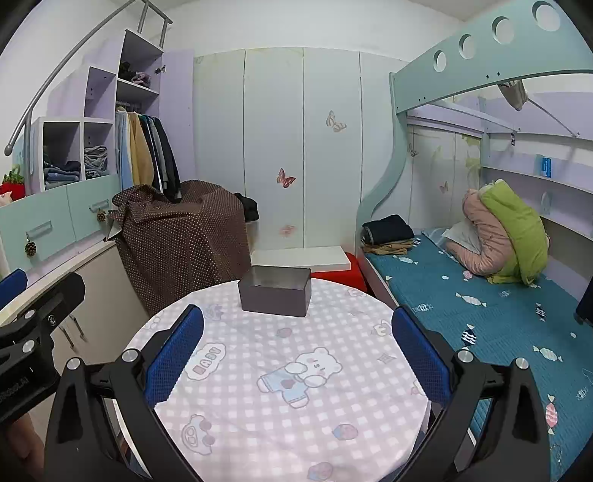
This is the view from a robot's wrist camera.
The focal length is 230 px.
1. closer one? the surface at (264, 370) / the surface at (147, 170)
the surface at (264, 370)
2. When you look at this photo, can you tell me which of the two, the surface at (414, 399) or the surface at (462, 396), is positioned farther away from the camera that took it?
the surface at (414, 399)
3. How far from the camera would you say the surface at (350, 42) is? Roughly is fine. Write numbers in words.
one hundred eighteen centimetres
